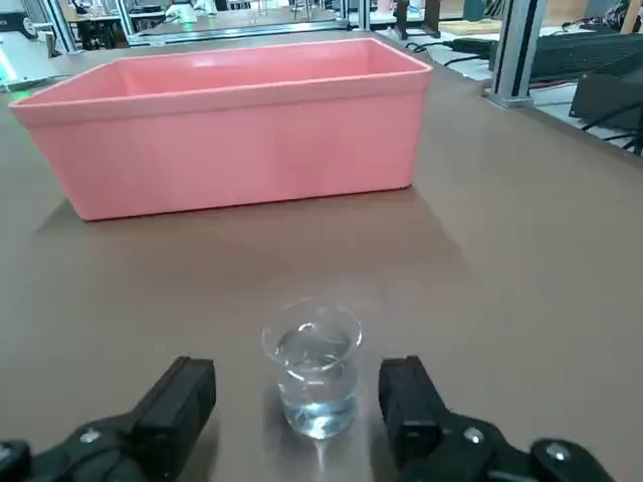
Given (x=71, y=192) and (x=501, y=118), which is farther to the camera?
(x=501, y=118)

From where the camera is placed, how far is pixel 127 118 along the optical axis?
288mm

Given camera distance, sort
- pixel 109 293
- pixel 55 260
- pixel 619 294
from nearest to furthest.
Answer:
pixel 619 294 → pixel 109 293 → pixel 55 260

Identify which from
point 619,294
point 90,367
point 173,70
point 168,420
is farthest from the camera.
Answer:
point 173,70

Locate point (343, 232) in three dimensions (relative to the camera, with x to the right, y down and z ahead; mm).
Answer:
(14, -10, 301)

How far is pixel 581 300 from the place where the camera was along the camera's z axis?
224 mm

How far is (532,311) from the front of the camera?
22.0cm

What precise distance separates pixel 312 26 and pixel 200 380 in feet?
7.458

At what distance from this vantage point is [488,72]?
2.483 ft

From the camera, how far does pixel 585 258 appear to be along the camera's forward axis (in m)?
0.257

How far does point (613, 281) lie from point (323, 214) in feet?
0.677

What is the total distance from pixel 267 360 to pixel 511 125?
17.71 inches

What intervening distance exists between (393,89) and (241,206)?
16.1cm

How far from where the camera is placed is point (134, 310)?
0.788 ft

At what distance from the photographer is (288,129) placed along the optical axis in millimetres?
306

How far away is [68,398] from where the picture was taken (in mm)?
189

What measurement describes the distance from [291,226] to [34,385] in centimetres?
18.9

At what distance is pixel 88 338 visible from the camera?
22.2cm

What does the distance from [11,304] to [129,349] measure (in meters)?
0.106

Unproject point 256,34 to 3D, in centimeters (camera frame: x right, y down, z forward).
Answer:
(-36.4, -112.7, 206.6)

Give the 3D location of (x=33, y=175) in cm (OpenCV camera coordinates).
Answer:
(-33.5, -8.1, 44.4)

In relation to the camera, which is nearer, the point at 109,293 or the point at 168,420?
the point at 168,420
